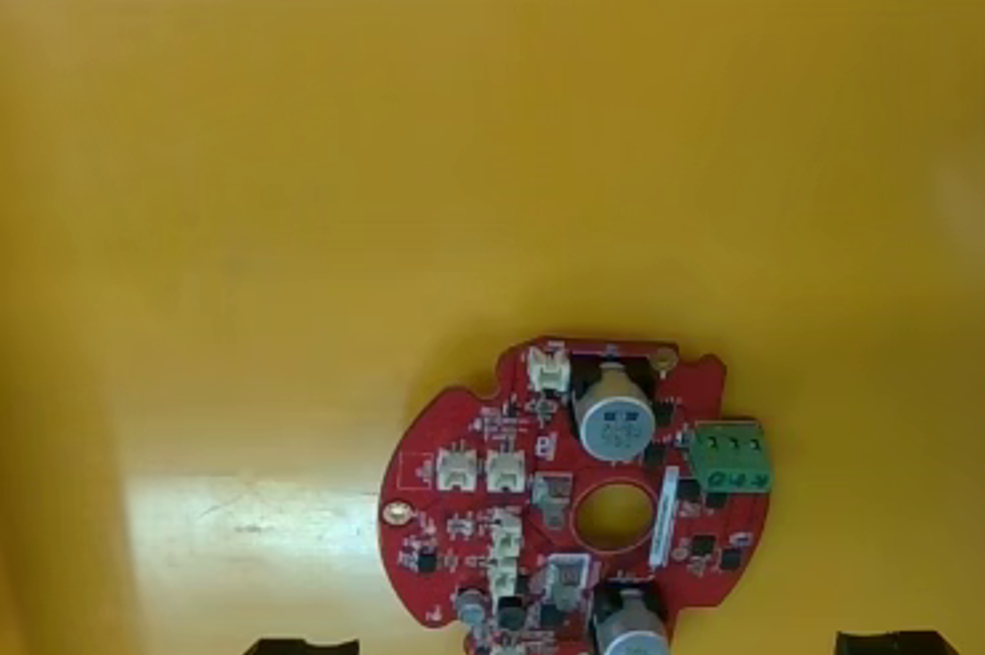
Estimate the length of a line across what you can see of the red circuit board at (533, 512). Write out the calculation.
Real span ≈ 7.5 cm
Edge pixels: (384, 565), (690, 457)
Span in pixels = sqrt((690 - 384)^2 + (565 - 457)^2) = 324 px
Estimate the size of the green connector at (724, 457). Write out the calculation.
Real span ≈ 1.8 cm
Edge pixels: (690, 457), (768, 457)
Span in pixels = 768 - 690 = 78 px
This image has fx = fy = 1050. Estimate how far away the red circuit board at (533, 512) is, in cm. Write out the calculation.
Depth = focal length * real span / span in pixels = 1050 * 7.5 / 324 = 24.3 cm
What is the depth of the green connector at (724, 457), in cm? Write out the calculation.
Depth = focal length * real span / span in pixels = 1050 * 1.8 / 78 = 24.2 cm
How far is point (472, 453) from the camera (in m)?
0.229
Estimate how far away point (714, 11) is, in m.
0.213
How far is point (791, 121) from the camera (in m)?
0.221
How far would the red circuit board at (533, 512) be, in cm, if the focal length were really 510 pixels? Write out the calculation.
Depth = focal length * real span / span in pixels = 510 * 7.5 / 324 = 11.8 cm
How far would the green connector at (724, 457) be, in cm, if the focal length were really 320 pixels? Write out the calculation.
Depth = focal length * real span / span in pixels = 320 * 1.8 / 78 = 7.4 cm
